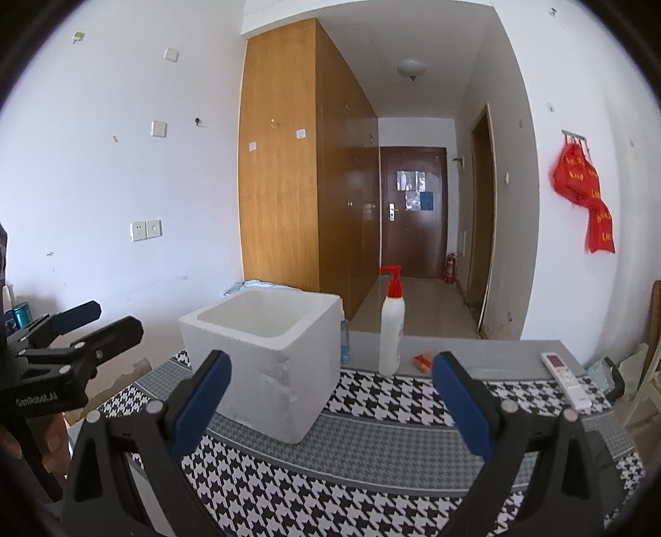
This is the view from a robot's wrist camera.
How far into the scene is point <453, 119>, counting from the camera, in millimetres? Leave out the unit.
2962
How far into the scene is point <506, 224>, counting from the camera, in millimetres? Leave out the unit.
1453
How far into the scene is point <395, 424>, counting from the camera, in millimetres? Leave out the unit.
318
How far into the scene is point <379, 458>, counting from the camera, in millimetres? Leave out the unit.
261
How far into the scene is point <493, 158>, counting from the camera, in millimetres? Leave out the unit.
1592
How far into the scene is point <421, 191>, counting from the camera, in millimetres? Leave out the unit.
3464
